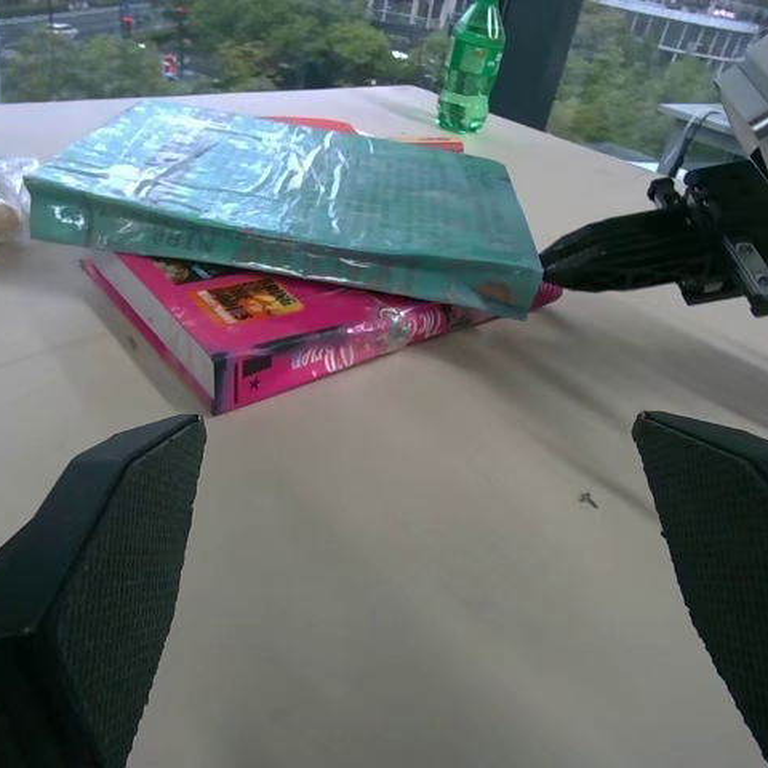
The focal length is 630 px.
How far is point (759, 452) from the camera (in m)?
0.08
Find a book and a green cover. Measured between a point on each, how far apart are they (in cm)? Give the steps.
Book: at (247, 336), depth: about 27.4 cm
Green cover: at (180, 183), depth: about 32.3 cm
Difference across the image: about 9.5 cm
Depth difference = 32.3 - 27.4 = 4.9 cm
Straight-line distance = sqrt(difference across the image^2 + depth difference^2) = sqrt(9.5^2 + 4.9^2) = 10.7 cm
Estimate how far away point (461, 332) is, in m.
0.36
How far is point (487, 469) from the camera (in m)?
0.27
